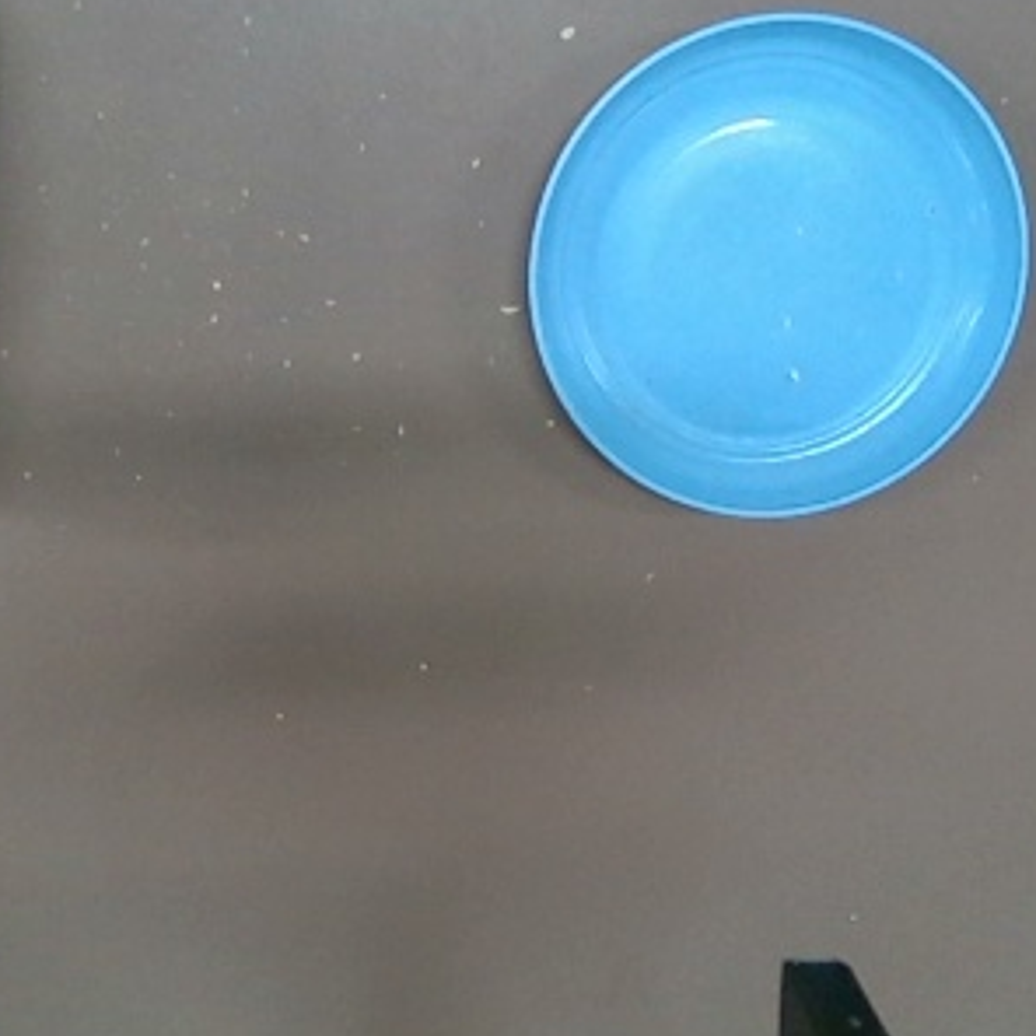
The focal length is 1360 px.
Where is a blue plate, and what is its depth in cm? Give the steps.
Pixel: (782, 225)
Opposite edges: (780, 15), (780, 512)
Size in pixels = 512 - 15 = 497 px
Actual size ≈ 19.8 cm
Depth = focal length × actual size / size in pixels = 1360 × 19.8 / 497 = 54.2 cm
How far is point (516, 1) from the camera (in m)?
0.527
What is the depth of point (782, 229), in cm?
54.7
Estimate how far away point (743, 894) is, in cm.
63.7
